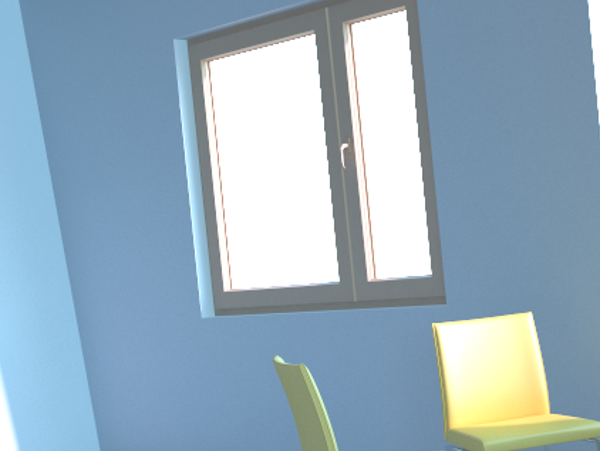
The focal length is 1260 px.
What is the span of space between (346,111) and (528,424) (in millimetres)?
1784

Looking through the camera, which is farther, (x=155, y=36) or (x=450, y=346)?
(x=155, y=36)

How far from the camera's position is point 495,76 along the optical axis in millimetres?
4477

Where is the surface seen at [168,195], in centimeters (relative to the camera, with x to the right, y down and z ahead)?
(-60, -14, 592)

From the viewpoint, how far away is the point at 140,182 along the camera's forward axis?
19.9 ft

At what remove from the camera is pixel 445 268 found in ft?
15.4

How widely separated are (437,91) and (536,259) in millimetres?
756

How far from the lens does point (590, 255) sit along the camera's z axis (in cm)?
421

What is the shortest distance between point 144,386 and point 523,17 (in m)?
2.78

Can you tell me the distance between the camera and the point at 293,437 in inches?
212

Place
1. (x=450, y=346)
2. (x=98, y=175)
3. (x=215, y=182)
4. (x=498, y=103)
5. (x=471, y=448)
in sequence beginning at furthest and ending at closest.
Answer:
(x=98, y=175), (x=215, y=182), (x=498, y=103), (x=450, y=346), (x=471, y=448)

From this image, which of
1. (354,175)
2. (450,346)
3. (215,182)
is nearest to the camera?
(450,346)

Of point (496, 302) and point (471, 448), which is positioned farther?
point (496, 302)

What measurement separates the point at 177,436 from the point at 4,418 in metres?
0.84

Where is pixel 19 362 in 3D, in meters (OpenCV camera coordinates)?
(-1.35, 0.66, 6.28)

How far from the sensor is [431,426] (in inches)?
189

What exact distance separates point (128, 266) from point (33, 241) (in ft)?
1.96

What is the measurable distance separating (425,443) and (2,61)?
312 cm

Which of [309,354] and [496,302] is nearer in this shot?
[496,302]

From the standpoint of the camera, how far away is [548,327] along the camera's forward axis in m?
4.36

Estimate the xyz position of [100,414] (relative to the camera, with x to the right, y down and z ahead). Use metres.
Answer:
(-0.99, 0.95, 6.44)

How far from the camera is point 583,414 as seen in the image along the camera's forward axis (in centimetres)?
427

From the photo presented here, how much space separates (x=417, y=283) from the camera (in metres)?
4.88
